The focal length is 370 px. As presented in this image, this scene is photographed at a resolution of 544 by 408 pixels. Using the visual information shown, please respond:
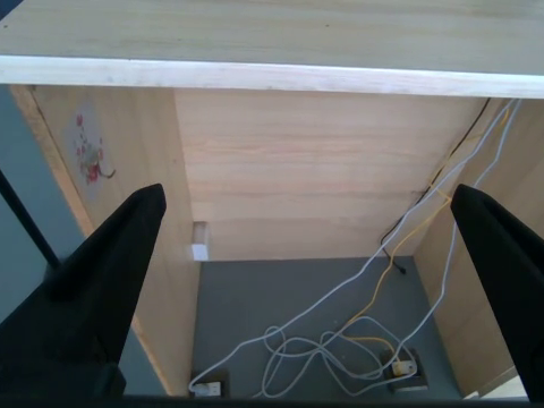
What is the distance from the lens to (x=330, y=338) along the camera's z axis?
45.24 inches

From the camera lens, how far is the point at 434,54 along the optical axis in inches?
9.64

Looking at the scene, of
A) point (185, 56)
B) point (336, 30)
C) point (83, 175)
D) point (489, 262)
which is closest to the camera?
point (489, 262)

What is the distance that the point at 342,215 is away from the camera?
1.166 meters

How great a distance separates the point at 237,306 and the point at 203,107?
25.17 inches

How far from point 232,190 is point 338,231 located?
384mm

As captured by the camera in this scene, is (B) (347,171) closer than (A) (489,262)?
No

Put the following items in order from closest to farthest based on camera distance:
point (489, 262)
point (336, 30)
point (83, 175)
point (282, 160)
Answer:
point (489, 262), point (336, 30), point (83, 175), point (282, 160)

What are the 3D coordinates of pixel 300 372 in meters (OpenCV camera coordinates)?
(0.084, 0.486, 1.086)

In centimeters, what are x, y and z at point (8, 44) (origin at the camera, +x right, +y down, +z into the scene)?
(-14.3, -8.7, 21.3)

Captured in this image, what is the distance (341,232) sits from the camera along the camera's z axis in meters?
1.226

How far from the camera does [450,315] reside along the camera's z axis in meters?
1.125

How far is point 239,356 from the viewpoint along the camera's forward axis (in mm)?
1102

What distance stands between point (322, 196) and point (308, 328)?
41.1cm

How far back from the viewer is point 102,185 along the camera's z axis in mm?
350

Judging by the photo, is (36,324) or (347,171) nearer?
(36,324)

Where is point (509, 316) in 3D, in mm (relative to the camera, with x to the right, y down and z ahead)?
(63, 30, 98)

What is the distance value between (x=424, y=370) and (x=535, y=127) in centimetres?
73.7

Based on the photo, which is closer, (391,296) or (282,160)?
(282,160)

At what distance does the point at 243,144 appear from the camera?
3.067 ft

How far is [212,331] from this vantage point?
1.139 m

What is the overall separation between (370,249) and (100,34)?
1.193m

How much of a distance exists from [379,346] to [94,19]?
113.6 centimetres
